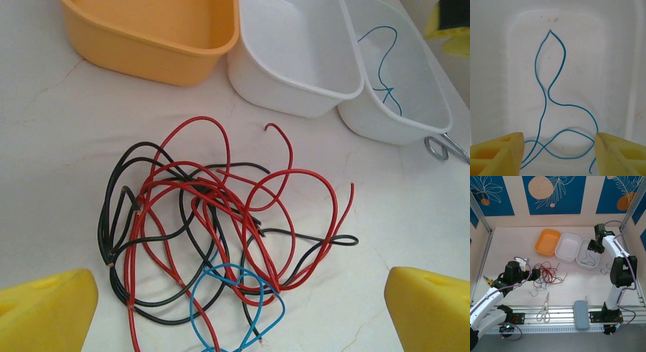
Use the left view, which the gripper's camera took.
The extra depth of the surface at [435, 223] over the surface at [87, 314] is 12 inches.
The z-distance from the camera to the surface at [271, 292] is 10 inches.
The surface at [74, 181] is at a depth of 9 inches.
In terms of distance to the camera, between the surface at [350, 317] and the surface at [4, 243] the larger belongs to the surface at [350, 317].
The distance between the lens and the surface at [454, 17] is 13 inches.
